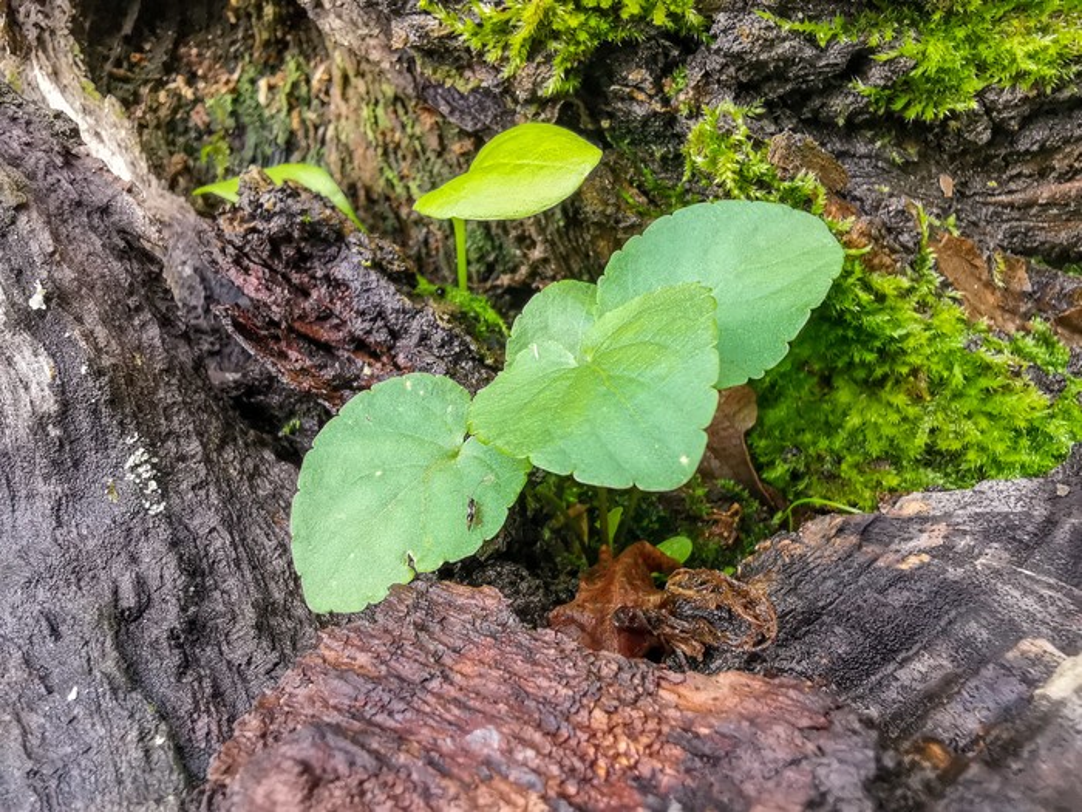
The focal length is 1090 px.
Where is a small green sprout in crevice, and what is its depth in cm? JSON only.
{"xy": [512, 181], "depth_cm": 19.1}
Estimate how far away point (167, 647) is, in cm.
16.4
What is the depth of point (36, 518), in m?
0.170
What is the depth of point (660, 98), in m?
0.207
